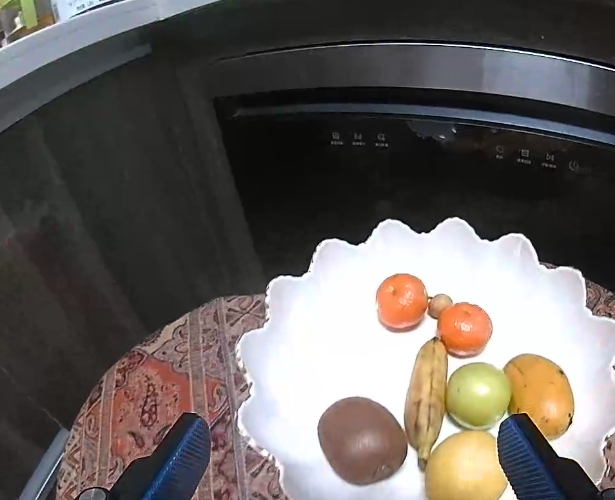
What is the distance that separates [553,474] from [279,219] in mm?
543

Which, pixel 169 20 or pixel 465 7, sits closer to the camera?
pixel 465 7

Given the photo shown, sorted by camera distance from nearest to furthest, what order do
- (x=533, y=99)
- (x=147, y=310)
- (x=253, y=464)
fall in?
(x=253, y=464)
(x=533, y=99)
(x=147, y=310)

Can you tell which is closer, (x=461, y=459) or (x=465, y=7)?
(x=461, y=459)

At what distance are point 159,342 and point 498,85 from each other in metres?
0.44

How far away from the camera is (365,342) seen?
33.7 centimetres

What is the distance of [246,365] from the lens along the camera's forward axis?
10.76 inches

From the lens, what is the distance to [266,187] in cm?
56.5

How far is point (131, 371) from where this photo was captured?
1.225ft

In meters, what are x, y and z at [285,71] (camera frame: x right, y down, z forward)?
(-0.030, -0.212, 0.436)

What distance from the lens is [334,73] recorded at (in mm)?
413

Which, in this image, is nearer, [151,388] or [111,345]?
[151,388]

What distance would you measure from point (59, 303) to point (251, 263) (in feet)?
1.15

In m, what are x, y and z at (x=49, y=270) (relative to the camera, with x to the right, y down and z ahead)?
(-0.286, 0.011, 0.372)

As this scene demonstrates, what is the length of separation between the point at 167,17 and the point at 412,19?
0.966 ft

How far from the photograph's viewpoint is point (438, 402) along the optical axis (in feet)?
0.83

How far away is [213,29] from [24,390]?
47.3 cm

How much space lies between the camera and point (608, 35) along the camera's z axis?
0.25m

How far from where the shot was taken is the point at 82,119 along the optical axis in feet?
1.26

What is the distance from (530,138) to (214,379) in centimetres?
39.8

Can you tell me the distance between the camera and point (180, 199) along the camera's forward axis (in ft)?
1.82

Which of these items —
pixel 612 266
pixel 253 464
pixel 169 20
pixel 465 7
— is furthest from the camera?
pixel 169 20

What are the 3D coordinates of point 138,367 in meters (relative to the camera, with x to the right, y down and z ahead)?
(-0.180, 0.116, 0.377)
